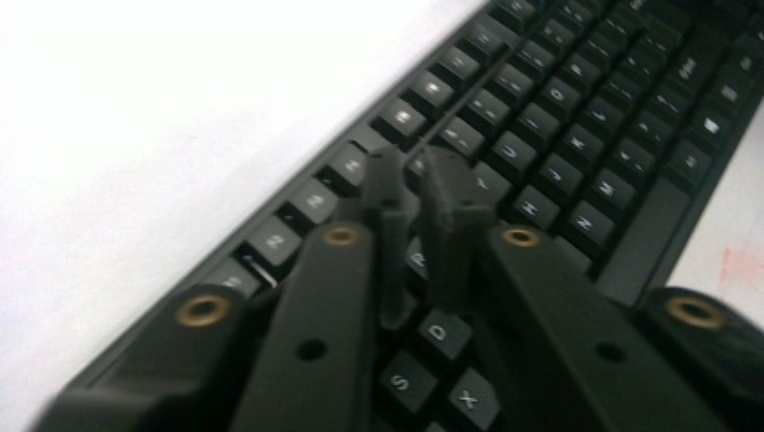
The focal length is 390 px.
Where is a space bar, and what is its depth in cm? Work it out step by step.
Pixel: (622, 281)
Edge pixels: (627, 232), (661, 252)
Span in the image = sqrt((661 - 627)^2 + (252 - 232)^2) = 39 px
Real span: about 1.4 cm
Distance = focal length * real span / span in the image = 390 * 1.4 / 39 = 14.0 cm
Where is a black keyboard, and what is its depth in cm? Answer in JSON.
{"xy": [590, 96], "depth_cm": 16.9}
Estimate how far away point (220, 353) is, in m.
0.052
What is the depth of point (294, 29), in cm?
19.2
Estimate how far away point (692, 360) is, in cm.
5.3
